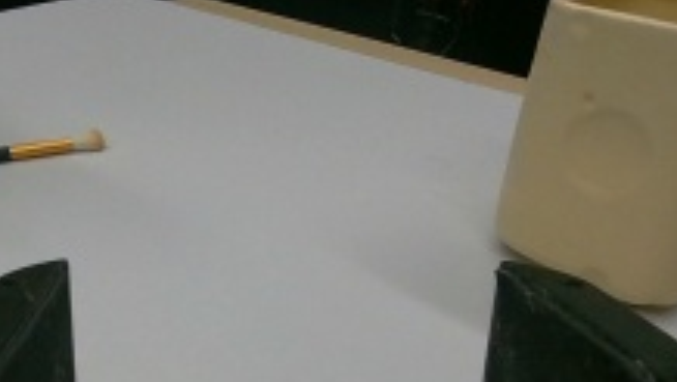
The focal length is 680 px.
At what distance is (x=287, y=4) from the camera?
1769mm

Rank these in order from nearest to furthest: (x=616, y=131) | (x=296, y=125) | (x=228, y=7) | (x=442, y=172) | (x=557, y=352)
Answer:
1. (x=557, y=352)
2. (x=616, y=131)
3. (x=442, y=172)
4. (x=296, y=125)
5. (x=228, y=7)

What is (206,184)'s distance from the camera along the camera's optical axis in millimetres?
350

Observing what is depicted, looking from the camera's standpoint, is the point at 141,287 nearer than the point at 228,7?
Yes

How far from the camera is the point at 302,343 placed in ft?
0.817

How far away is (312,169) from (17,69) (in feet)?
0.835

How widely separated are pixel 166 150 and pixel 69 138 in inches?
2.40

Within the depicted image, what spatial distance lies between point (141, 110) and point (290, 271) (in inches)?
7.83

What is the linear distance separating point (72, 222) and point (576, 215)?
21.7 centimetres

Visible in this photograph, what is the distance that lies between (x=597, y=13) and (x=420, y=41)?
190.3 cm

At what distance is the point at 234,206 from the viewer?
0.333m

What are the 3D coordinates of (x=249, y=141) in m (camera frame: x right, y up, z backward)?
(-0.053, 0.029, -0.401)

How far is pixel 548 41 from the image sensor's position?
0.274 metres

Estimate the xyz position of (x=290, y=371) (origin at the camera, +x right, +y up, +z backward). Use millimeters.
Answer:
(-17, -64, -236)

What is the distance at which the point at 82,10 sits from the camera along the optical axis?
62.1cm

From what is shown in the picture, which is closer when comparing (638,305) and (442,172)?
(638,305)

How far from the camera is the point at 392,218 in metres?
0.338

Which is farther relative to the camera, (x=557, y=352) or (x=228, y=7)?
(x=228, y=7)

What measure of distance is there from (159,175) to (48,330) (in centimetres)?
28.1

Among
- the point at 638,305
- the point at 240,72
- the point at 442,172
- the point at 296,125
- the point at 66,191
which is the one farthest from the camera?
the point at 240,72

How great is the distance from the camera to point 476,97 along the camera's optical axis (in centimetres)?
49.6

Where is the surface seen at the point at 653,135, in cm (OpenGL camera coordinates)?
(10.6, 1.8, -25.5)

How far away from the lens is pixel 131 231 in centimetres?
30.3
